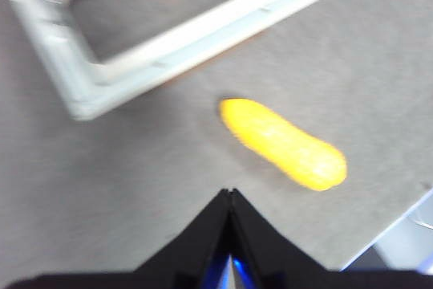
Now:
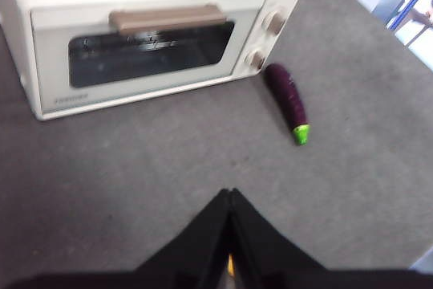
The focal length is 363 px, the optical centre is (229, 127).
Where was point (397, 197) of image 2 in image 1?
out of view
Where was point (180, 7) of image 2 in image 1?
out of view
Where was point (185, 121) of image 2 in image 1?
out of view
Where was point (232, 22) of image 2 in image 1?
out of view
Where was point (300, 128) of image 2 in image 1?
out of view
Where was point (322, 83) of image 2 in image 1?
out of view
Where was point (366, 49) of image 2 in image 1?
out of view
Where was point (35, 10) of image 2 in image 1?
out of view
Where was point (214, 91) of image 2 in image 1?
out of view
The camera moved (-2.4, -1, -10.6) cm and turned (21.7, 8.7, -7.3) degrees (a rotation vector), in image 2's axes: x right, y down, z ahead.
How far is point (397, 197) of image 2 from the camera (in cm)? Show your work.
Match in image 1: out of view, so can't triangulate
Estimated depth ≈ 60.7 cm
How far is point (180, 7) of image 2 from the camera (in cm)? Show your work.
Match in image 1: out of view, so can't triangulate
Estimated depth ≈ 41.6 cm
